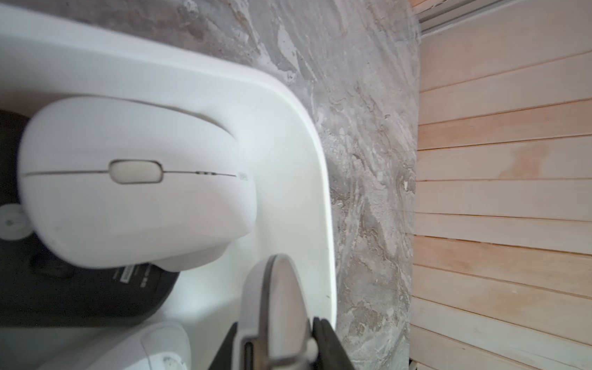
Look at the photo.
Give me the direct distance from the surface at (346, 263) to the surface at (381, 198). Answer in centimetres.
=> 13.0
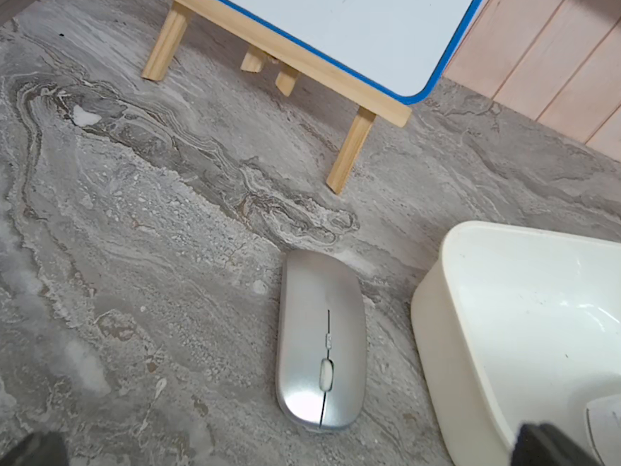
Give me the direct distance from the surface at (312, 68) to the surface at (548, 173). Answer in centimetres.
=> 32.8
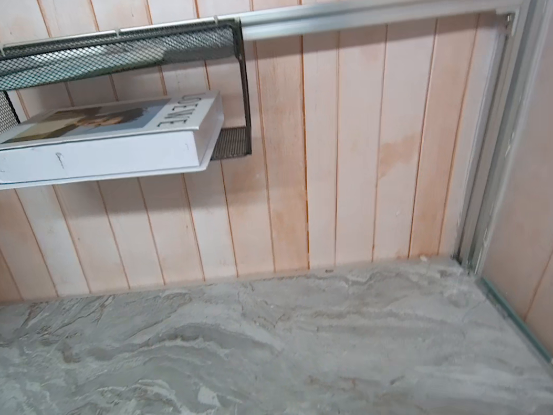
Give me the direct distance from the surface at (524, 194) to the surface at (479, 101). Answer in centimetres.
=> 14.5
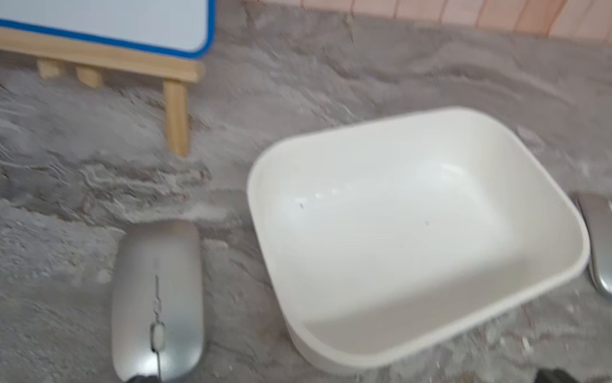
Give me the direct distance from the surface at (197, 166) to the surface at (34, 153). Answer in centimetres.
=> 13.1
